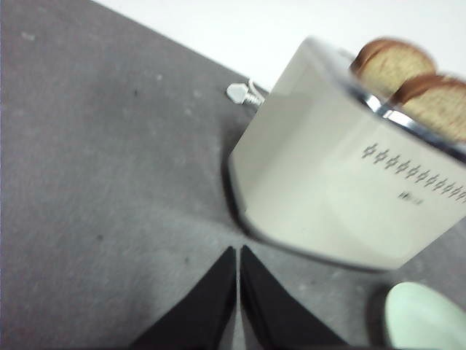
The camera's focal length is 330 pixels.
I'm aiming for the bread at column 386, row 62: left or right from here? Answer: Right.
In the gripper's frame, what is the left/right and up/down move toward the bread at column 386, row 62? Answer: Right: 15 centimetres, up: 6 centimetres.
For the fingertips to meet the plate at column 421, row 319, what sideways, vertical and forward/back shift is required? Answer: Right: 22 centimetres, down: 23 centimetres, forward: 21 centimetres.
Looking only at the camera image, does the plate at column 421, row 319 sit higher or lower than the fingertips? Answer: Lower.
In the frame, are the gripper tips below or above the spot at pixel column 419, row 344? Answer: Above.
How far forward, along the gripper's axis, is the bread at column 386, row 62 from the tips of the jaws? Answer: About 25 centimetres.
